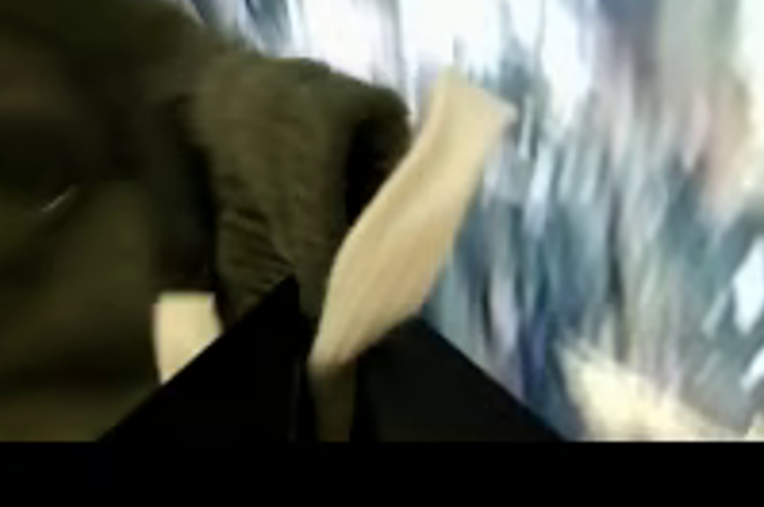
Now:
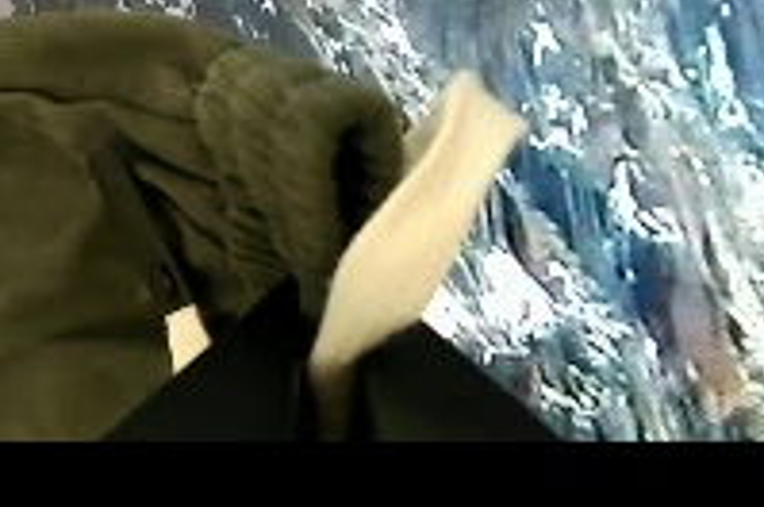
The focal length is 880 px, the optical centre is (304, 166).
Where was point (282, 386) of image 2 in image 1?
on the gripper
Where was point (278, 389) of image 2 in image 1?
on the gripper
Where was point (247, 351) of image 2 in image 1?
on the gripper
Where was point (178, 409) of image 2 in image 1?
on the gripper
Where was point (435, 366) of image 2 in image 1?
on the gripper
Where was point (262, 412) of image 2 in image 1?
on the gripper
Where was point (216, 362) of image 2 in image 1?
on the gripper
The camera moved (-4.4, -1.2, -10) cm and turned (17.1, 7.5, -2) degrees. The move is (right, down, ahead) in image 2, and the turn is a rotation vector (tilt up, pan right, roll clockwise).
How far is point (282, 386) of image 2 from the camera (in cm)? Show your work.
Match in image 1: it moves with the camera, so can't triangulate
Estimated depth ≈ 11.7 cm
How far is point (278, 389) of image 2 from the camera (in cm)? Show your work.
Match in image 1: it moves with the camera, so can't triangulate
Estimated depth ≈ 11.5 cm
